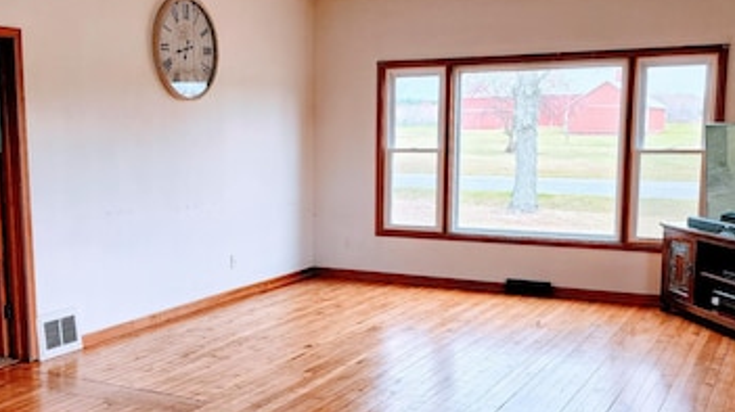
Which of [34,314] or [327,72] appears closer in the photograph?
[34,314]

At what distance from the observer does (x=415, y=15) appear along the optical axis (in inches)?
306

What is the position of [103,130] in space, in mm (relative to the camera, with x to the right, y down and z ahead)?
(-1798, -515, 5657)

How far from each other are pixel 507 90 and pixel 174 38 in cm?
298

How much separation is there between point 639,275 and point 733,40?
194cm

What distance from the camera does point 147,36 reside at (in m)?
6.01

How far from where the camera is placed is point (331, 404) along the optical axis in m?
4.38

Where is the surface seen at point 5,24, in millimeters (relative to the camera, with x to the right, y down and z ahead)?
(-2146, -1082, 4895)

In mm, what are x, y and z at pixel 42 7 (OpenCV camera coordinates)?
(-2011, -1234, 5143)

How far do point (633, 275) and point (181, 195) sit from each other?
3.76 meters

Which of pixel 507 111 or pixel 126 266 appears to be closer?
pixel 126 266

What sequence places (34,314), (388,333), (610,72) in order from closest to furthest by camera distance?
(34,314) < (388,333) < (610,72)

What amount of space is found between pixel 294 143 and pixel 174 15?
209cm

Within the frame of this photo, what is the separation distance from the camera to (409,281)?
804 cm

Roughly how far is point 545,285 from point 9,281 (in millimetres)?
4482

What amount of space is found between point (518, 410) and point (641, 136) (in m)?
3.51

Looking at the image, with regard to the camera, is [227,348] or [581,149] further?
[581,149]

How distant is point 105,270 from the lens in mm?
5728

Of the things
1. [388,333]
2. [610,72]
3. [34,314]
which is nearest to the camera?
[34,314]

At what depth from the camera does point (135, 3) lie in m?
5.89

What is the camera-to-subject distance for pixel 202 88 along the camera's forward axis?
6.62m

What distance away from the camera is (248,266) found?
291 inches

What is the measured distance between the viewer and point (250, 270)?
743 cm
